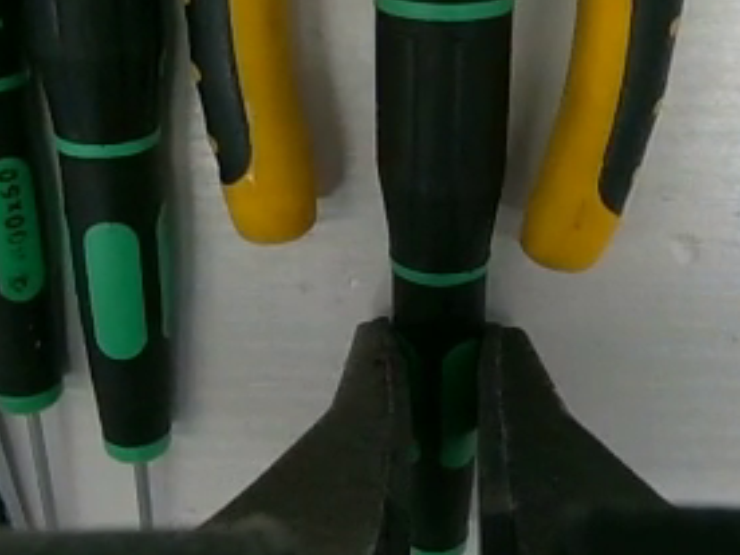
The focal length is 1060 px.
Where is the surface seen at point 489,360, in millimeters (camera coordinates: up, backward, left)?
(-10, -130, -15)

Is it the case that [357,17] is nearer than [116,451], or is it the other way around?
[357,17]

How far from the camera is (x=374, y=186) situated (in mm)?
143

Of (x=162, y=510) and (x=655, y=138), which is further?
(x=162, y=510)

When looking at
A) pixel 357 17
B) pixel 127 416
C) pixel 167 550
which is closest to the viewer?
pixel 167 550

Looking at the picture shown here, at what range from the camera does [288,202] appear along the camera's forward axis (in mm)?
132

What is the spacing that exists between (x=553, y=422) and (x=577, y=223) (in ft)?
0.095

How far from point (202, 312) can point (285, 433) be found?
0.023m

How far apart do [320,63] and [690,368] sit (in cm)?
6.7

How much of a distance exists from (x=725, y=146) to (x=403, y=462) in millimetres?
64

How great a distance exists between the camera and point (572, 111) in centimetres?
12.2

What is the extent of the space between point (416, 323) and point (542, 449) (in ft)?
0.130

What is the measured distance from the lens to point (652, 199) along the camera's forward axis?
138 mm

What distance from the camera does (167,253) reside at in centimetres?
14.6

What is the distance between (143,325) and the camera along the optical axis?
0.146 meters

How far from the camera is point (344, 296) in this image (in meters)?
0.150

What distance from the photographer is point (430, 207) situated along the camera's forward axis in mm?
127

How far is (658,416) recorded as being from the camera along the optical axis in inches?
5.99

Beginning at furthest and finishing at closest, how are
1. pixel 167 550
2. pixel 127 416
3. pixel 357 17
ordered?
1. pixel 127 416
2. pixel 357 17
3. pixel 167 550

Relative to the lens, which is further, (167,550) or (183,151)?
(183,151)

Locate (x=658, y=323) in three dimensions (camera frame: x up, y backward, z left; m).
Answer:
(-0.006, -0.146, -0.040)

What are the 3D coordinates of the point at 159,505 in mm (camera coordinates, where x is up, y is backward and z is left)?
(-35, -171, 33)

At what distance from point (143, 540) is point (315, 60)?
0.106 m
